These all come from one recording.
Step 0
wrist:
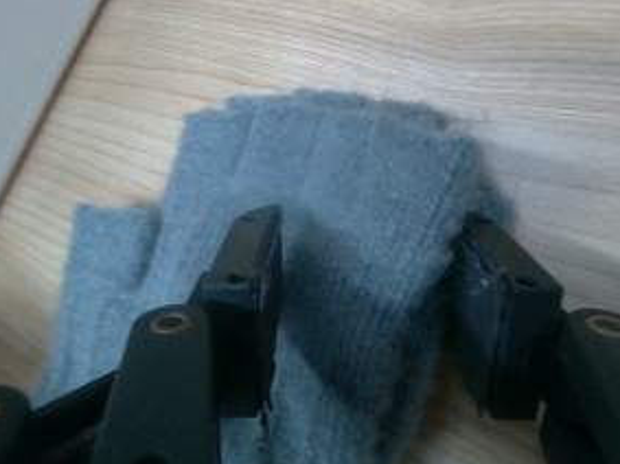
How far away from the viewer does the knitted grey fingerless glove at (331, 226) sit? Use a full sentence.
In camera coordinates, the knitted grey fingerless glove at (331, 226) has a depth of 9.6 cm.
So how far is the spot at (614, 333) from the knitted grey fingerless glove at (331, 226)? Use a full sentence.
Going straight from the spot at (614, 333) to the knitted grey fingerless glove at (331, 226) covers 5.1 cm.
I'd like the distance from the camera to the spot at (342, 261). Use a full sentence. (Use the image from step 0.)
The spot at (342, 261) lies at roughly 9.2 cm from the camera.
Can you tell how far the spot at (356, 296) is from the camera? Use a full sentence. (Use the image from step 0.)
The spot at (356, 296) sits 8.9 cm from the camera.
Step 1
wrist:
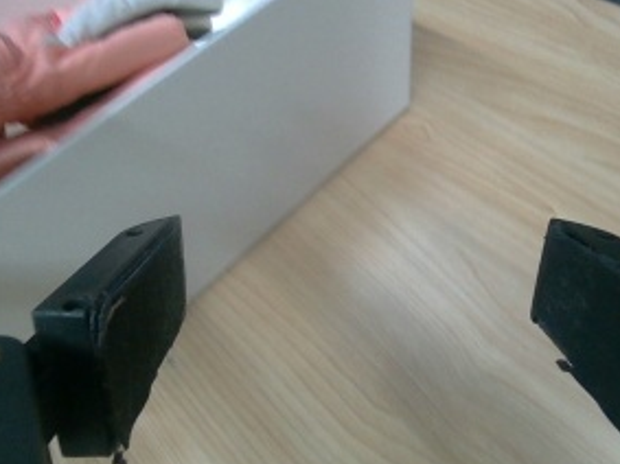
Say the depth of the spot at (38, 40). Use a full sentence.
Seen from the camera, the spot at (38, 40) lies at a depth of 24.1 cm.
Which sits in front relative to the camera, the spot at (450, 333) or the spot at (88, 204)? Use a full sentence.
Of the two, the spot at (450, 333) and the spot at (88, 204), the one nearest the camera is the spot at (88, 204).
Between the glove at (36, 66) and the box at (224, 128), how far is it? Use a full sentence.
The actual distance between the box at (224, 128) and the glove at (36, 66) is close to 10.6 cm.
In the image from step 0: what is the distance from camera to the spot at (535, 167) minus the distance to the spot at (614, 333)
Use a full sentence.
The offset in depth of the spot at (535, 167) relative to the spot at (614, 333) is 4.3 cm.
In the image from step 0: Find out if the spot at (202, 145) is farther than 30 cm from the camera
No.
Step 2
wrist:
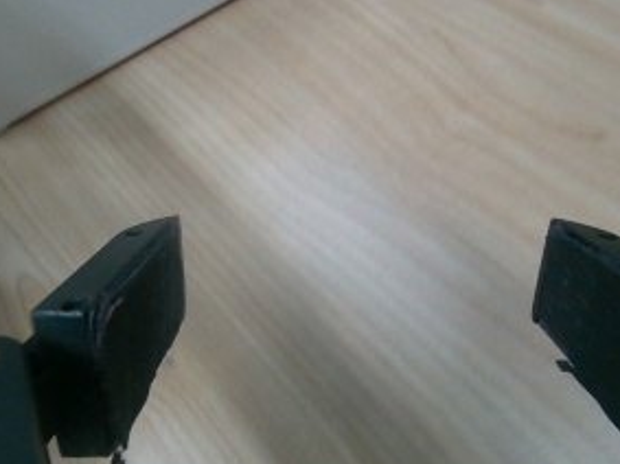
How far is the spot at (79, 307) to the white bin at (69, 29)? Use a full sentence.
From the spot at (79, 307) to the white bin at (69, 29) it is 20.1 cm.
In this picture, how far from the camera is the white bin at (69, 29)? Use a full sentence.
Relative to the camera, the white bin at (69, 29) sits at a depth of 21.7 cm.
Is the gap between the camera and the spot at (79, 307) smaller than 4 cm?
No.
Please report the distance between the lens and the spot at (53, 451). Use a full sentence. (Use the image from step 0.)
Judging by eye, the spot at (53, 451) is 6.0 cm from the camera.
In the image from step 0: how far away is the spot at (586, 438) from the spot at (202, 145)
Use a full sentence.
The distance of the spot at (202, 145) from the spot at (586, 438) is about 10.9 cm.
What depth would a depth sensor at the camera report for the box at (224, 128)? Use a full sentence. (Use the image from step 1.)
The z-distance from the camera to the box at (224, 128) is 22.2 cm.
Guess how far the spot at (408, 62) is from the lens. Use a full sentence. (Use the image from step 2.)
The spot at (408, 62) lies at roughly 23.6 cm from the camera.
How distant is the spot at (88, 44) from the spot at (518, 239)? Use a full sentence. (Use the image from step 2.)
The distance of the spot at (518, 239) from the spot at (88, 44) is about 21.4 cm.
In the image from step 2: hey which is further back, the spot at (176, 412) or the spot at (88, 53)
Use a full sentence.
Of the two, the spot at (176, 412) and the spot at (88, 53), the farther is the spot at (88, 53).
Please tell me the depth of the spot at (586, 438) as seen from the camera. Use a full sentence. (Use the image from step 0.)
The spot at (586, 438) is at a depth of 6.2 cm.
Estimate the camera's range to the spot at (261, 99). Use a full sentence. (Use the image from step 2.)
The estimated depth of the spot at (261, 99) from the camera is 22.9 cm.
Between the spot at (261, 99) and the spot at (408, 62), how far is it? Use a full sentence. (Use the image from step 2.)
From the spot at (408, 62) to the spot at (261, 99) it is 7.6 cm.
